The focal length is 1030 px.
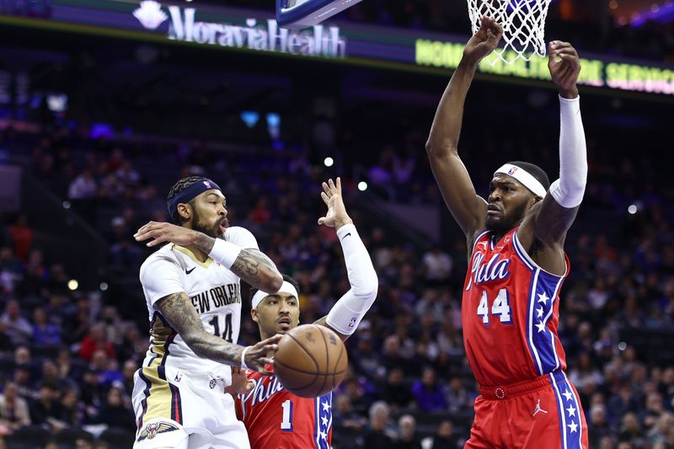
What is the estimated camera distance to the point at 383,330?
17000mm

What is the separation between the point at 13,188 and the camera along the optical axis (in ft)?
69.6

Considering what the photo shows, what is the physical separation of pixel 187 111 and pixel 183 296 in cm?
2470

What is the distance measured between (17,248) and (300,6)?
12.1m

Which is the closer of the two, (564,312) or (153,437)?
(153,437)

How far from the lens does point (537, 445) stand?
18.0ft

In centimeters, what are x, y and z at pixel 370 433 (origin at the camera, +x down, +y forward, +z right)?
(262, 1290, 42)

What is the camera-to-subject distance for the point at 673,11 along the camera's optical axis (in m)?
30.2

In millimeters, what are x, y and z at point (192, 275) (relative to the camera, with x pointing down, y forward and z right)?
(292, 5961, -836)

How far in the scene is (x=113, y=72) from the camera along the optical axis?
29016 mm

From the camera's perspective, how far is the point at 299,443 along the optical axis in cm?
639

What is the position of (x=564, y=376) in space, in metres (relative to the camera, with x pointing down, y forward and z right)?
(0.84, 5.71, 1.26)

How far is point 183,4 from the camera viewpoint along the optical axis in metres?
18.7

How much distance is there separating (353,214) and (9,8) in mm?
8239

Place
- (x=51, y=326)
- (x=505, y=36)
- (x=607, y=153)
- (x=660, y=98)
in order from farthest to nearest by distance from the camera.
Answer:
(x=607, y=153)
(x=660, y=98)
(x=51, y=326)
(x=505, y=36)

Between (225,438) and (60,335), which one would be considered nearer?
(225,438)

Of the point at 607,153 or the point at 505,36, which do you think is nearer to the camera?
the point at 505,36

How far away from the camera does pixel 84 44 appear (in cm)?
2419

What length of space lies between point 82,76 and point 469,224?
20679 mm

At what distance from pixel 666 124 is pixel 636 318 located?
12954 mm

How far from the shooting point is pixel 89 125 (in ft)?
83.8

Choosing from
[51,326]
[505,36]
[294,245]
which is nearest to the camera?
[505,36]

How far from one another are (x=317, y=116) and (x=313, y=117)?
0.09 m
